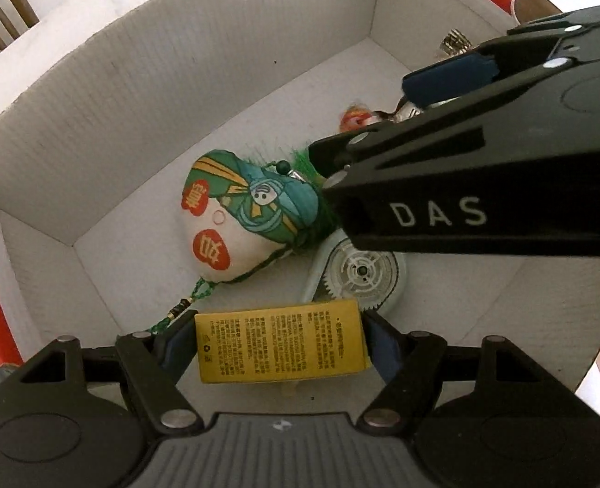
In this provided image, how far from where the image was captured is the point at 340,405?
0.17 m

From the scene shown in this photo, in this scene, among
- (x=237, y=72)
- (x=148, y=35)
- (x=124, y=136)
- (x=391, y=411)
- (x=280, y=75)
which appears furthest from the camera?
(x=280, y=75)

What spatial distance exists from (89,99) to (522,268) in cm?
26.0

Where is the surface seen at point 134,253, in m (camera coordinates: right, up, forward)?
(-0.100, -0.006, 0.193)

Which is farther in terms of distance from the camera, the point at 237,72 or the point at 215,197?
the point at 237,72

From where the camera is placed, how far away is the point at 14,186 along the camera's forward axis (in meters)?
0.13

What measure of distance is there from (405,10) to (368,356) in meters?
0.21

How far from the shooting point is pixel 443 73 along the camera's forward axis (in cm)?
13.2

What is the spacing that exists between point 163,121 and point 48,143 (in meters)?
0.07

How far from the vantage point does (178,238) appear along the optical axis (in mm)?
196

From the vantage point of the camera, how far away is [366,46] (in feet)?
0.78

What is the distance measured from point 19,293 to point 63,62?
0.10 m

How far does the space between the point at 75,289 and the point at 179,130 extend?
0.364 feet

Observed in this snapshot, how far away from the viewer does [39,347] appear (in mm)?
95

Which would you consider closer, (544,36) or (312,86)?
(544,36)

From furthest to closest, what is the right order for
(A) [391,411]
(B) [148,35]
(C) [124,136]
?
(C) [124,136] → (B) [148,35] → (A) [391,411]

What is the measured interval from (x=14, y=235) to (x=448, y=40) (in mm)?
252

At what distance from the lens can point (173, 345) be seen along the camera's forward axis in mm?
110

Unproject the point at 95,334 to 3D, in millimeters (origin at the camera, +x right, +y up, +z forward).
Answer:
(-101, -46, 147)

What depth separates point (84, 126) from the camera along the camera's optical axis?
0.14 meters

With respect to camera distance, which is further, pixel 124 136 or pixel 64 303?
pixel 124 136

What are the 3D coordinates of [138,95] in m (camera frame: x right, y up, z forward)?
(-0.081, 0.075, 0.150)

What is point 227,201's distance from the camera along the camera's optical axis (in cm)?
15.6
